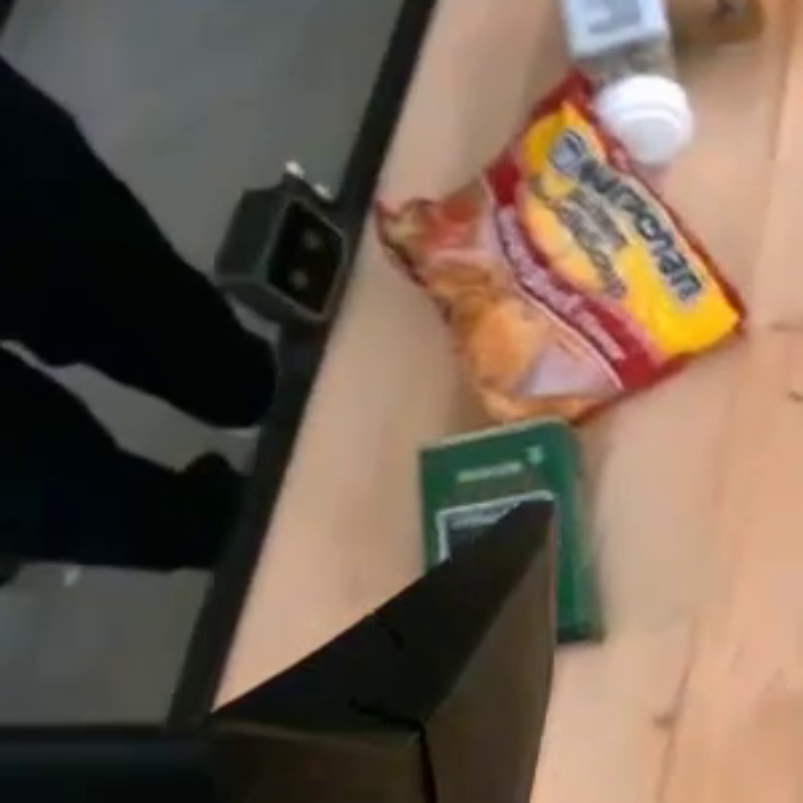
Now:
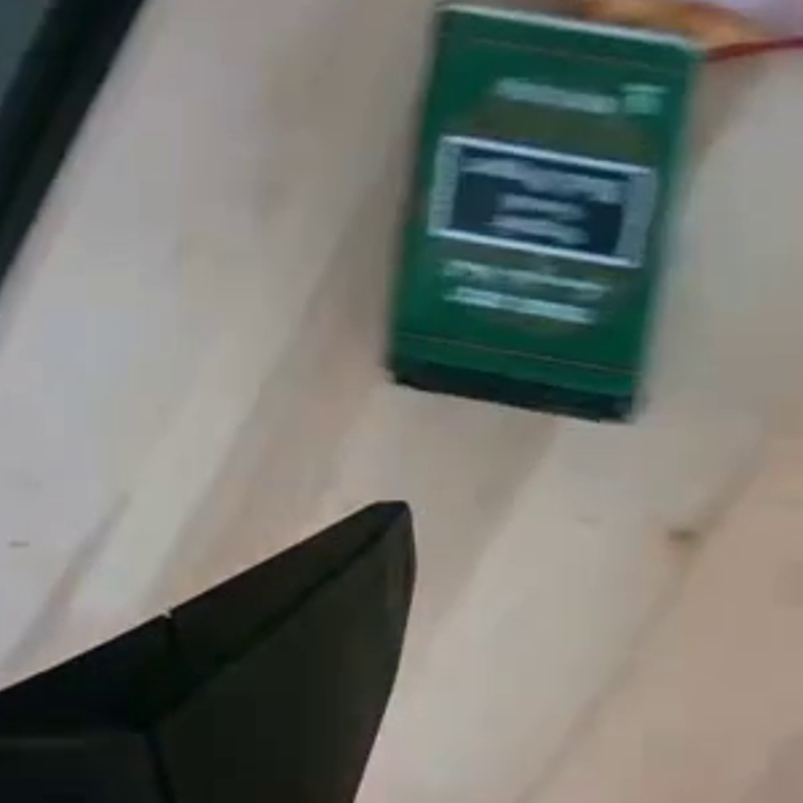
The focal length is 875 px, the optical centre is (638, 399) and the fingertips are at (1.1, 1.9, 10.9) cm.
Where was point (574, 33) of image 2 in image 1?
[491, 435]
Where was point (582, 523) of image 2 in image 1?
[594, 731]
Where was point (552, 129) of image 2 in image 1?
[494, 489]
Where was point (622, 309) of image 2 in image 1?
[559, 571]
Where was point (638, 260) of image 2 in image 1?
[561, 542]
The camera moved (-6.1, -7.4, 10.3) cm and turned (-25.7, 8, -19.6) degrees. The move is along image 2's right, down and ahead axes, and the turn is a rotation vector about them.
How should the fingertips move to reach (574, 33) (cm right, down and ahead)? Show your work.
Same point in image 1: (491, 435)
Lens distortion: small
With the camera's turn undone = (491, 435) rotated by (25.7, -8, 19.6) degrees = (409, -63)
Disparity in x = 409 - 574 = -165 px
Pixels from centre = 409 - 638 = -229 px
Depth = (focal length * move right - pixels from centre * move ahead) / disparity = (875 * (-6.1) - (-229) * 10.3) / (-165) = (-5337.5 - (-2358.7)) / (-165) = -2978.8 / (-165) = 18.1 cm
Right of the camera = (x - centre x) * depth / focal length = (574 - 638) * 18.1 / 875 = -1.3 cm
Down from the camera = (y - centre y) * depth / focal length = (33 - 399) * 18.1 / 875 = -7.6 cm
From the fingertips = (right, down, depth) - fingertips = (-1.3, -7.6, 18.1) - (1.1, 1.9, 10.9) = (-2.4, -9.5, 7.2) cm
Between the fingers? no
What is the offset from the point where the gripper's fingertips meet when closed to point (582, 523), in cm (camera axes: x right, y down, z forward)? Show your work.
Same point in image 1: (594, 731)
Lens distortion: small
With the camera's turn undone = (594, 731) rotated by (25.7, -8, 19.6) degrees = (436, 280)
Disparity in y = 280 - 523 = -243 px
Pixels from centre = 280 - 399 = -119 px
Depth = (focal length * move down - pixels from centre * move ahead) / disparity = (875 * (-7.4) - (-119) * 10.3) / (-243) = (-6475 - (-1225.7)) / (-243) = -5249.3 / (-243) = 21.6 cm
Right of the camera = (x - centre x) * depth / focal length = (582 - 638) * 21.6 / 875 = -1.4 cm
Down from the camera = (y - centre y) * depth / focal length = (523 - 399) * 21.6 / 875 = 3.1 cm
From the fingertips = (right, down, depth) - fingertips = (-1.4, 3.1, 21.6) - (1.1, 1.9, 10.9) = (-2.5, 1.2, 10.7) cm
Between the fingers? no
